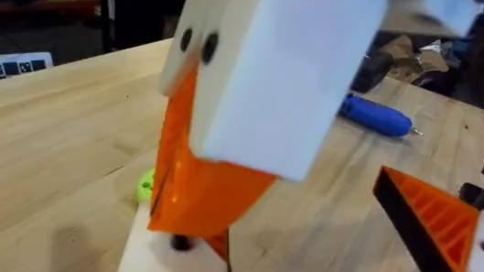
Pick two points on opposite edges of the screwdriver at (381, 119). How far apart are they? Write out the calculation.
True span: about 4.5 cm
Endpoints: (377, 131), (386, 107)
Span in the image = sqrt((386 - 377)^2 + (131 - 107)^2) = 26 px
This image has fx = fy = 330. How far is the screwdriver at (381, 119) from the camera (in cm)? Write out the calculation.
Depth = focal length * true span / span in the image = 330 * 4.5 / 26 = 57.1 cm
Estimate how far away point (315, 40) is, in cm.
9.1
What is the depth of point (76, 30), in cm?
308.8
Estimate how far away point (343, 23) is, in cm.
9.1
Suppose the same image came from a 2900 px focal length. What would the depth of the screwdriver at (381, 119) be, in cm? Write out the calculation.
Depth = focal length * true span / span in the image = 2900 * 4.5 / 26 = 501.9 cm
